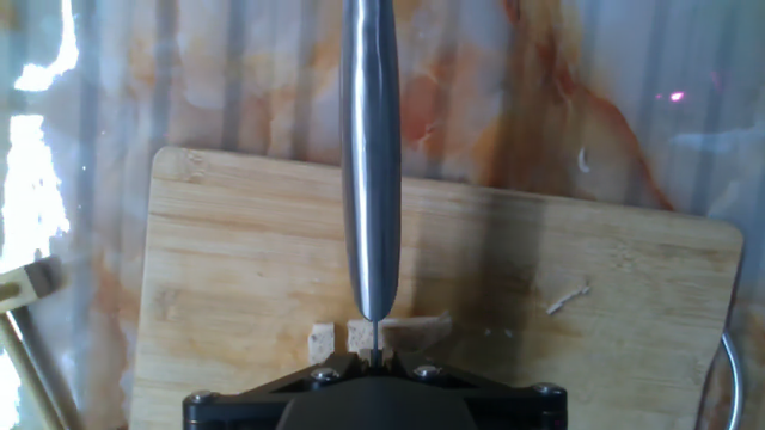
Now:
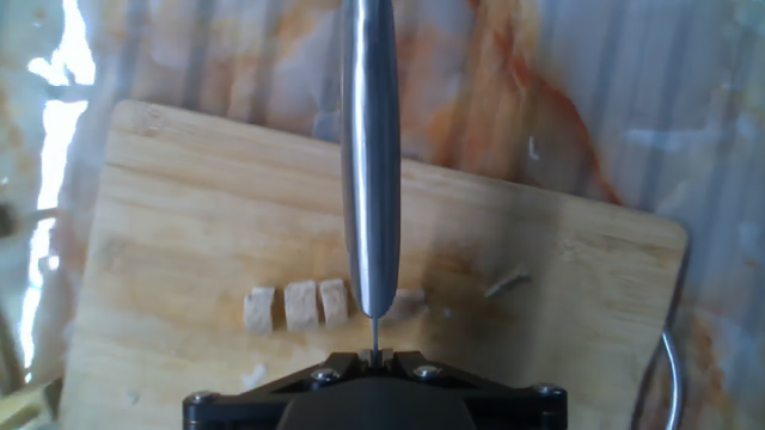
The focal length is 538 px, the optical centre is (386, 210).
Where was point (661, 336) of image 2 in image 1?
[721, 336]
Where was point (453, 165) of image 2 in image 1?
[502, 185]
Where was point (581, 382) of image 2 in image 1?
[645, 391]
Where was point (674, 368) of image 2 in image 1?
[735, 366]
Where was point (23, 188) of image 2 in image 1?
[65, 242]
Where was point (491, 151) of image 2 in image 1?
[540, 166]
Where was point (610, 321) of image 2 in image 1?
[671, 329]
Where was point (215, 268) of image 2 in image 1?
[272, 309]
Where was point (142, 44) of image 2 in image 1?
[175, 86]
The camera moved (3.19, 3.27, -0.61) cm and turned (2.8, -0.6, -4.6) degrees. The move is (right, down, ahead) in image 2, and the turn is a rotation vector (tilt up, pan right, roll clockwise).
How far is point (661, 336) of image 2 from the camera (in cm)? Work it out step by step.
In image 1: (721, 336)
Lens distortion: small
Corrected for the turn = (721, 336) rotated by (-2.8, 0.6, 4.6) degrees = (721, 392)
Parallax in x = 721 - 661 = 60 px
Pixels from centre = 721 - 386 = 335 px
Depth = (focal length * move right - pixels from centre * move ahead) / parallax = (538 * 3.19 - 335 * (-0.61)) / 60 = (1716.22 - (-204.35)) / 60 = 1920.57 / 60 = 32.0 cm
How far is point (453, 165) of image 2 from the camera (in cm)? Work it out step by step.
In image 1: (502, 185)
Lens distortion: small
Corrected for the turn = (502, 185) rotated by (-2.8, 0.6, 4.6) degrees = (508, 221)
Parallax in y = 221 - 165 = 56 px
Pixels from centre = 221 - 210 = 11 px
Depth = (focal length * move down - pixels from centre * move ahead) / parallax = (538 * 3.27 - 11 * (-0.61)) / 56 = (1759.26 - (-6.71)) / 56 = 1765.97 / 56 = 31.5 cm
